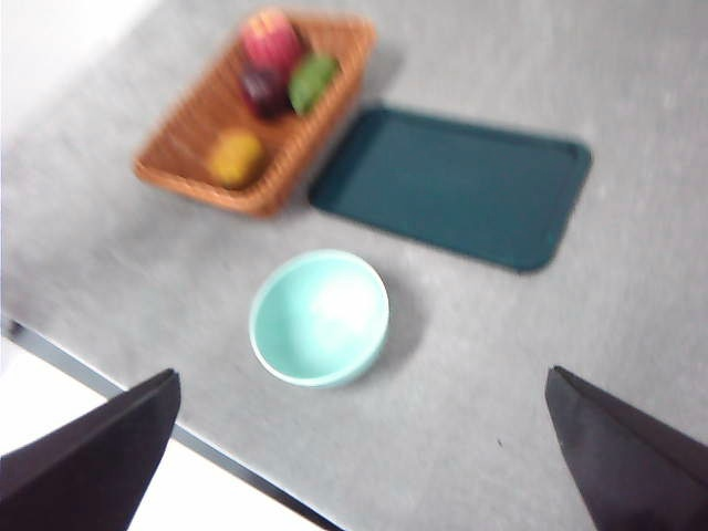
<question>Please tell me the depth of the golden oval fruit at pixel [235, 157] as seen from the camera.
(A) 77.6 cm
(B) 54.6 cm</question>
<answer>(B)</answer>
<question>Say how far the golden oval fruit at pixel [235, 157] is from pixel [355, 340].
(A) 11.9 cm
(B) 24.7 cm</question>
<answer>(B)</answer>
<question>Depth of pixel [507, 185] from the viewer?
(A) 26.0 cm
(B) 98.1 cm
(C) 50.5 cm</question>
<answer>(C)</answer>
